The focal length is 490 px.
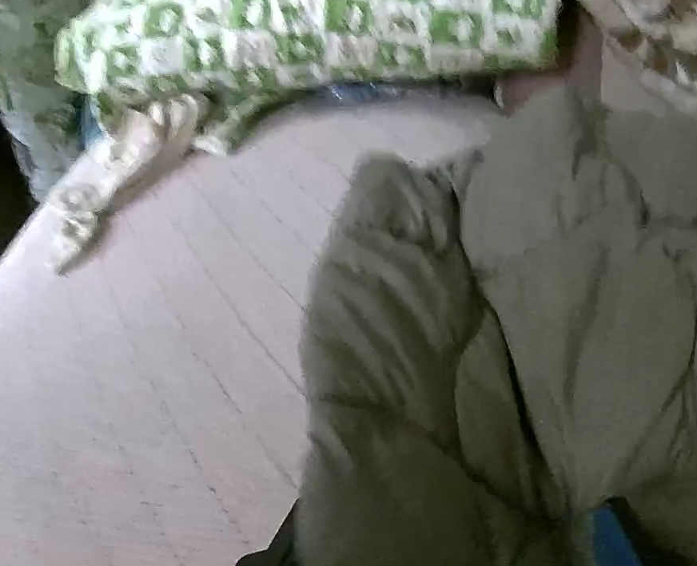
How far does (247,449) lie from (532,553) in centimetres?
16.5

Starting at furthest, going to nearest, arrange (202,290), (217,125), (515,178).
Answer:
(217,125) → (202,290) → (515,178)

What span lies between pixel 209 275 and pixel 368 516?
10.66 inches

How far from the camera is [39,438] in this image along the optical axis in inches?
10.12

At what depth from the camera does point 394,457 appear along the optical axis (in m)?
0.117

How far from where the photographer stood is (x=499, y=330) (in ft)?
0.528

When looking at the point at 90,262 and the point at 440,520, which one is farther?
the point at 90,262

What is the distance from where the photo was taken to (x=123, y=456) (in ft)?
0.789

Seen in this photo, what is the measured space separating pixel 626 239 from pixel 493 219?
0.057 m

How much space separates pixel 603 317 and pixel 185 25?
0.464 metres

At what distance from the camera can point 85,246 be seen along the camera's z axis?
39.7 cm

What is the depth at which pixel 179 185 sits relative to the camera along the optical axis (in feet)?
1.463

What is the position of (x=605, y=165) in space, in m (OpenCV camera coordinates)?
(0.094, -0.049, 0.166)

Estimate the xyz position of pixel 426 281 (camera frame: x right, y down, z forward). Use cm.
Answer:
(2.7, -0.1, 17.0)

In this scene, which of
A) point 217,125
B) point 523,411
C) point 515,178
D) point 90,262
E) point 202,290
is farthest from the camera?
point 217,125

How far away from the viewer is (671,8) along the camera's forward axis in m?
0.393

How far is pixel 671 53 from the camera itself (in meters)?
0.393

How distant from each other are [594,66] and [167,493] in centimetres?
54.4

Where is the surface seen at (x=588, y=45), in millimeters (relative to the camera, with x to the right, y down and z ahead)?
(238, -273, 445)

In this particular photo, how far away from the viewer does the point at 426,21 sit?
1.279 feet

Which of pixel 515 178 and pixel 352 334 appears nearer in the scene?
pixel 352 334

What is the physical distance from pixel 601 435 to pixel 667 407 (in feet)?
0.070

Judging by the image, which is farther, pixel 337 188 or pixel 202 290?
pixel 337 188
